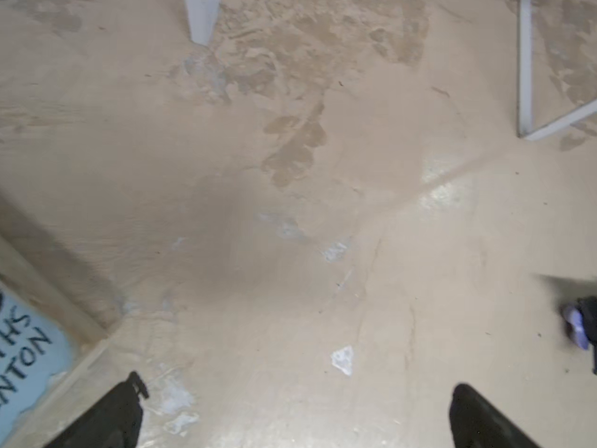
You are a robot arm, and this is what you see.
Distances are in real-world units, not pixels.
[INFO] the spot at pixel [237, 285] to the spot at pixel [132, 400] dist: 12.2 cm.
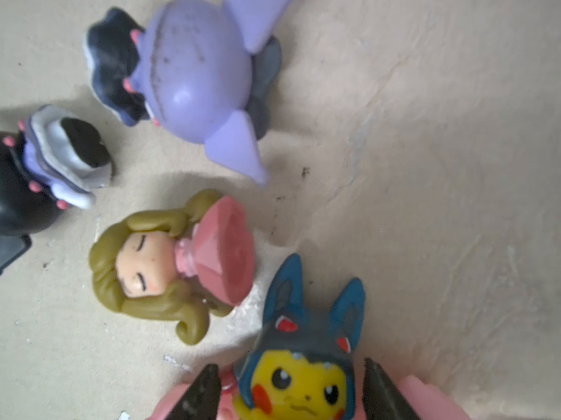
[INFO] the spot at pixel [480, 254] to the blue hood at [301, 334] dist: 6.7 cm.
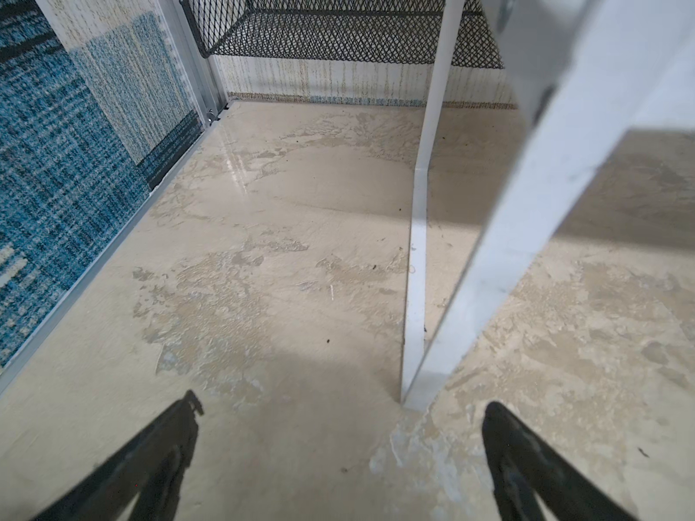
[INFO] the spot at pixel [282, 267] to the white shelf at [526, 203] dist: 18.9 cm.
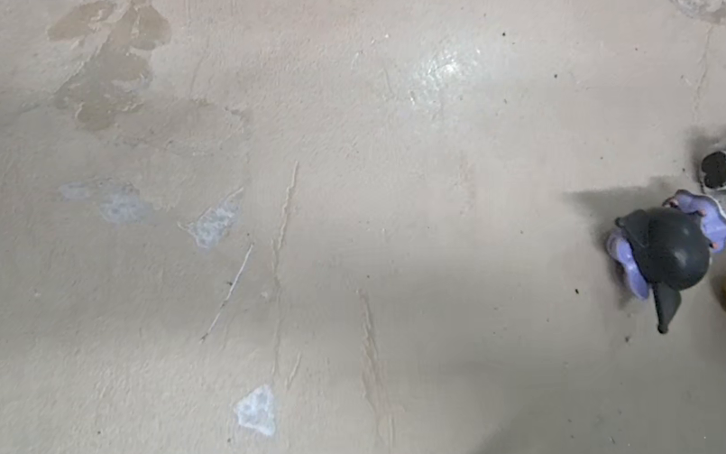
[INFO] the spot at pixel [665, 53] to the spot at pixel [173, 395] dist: 31.5 cm.
